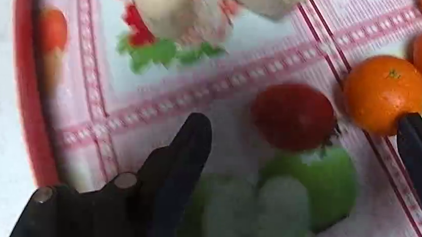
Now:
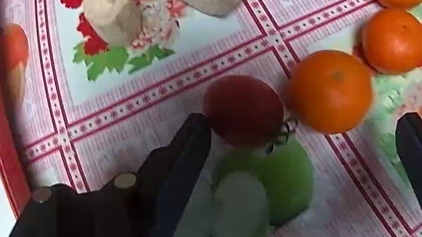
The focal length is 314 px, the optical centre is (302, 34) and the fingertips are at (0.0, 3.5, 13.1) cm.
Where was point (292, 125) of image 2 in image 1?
[339, 132]
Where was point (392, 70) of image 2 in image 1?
out of view
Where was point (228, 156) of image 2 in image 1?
[274, 159]
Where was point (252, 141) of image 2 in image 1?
[299, 146]
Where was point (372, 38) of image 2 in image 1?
out of view
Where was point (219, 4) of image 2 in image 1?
[277, 6]
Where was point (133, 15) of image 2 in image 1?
[185, 10]
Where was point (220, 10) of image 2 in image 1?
[275, 13]
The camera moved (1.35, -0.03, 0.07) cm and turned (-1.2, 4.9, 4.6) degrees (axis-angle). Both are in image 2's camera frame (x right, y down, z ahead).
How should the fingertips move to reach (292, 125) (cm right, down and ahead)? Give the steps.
Match in image 1: (339, 132)
Lens distortion: too large to triangulate
Depth ≈ 14.0 cm
Right of the camera ≈ -0.5 cm
Down from the camera ≈ 4.2 cm
Offset = (right, down, depth) − fingertips = (-0.5, 4.2, 14.0) − (0.0, 3.5, 13.1) = (-0.5, 0.7, 0.9) cm
Would the fingertips close on that exact spot? maybe
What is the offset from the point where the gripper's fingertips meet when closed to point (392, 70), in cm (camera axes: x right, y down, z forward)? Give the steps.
Match in image 1: out of view, so can't triangulate
Depth ≈ 14.5 cm
Right of the camera = (x − centre x) × depth / focal length = (392 − 302) × 14.5 / 314 = 4.2 cm
Down from the camera = (y − centre y) × depth / focal length = (70 − 34) × 14.5 / 314 = 1.7 cm
Offset = (right, down, depth) − fingertips = (4.2, 1.7, 14.5) − (0.0, 3.5, 13.1) = (4.2, -1.8, 1.4) cm
Would the fingertips close on that exact spot? no
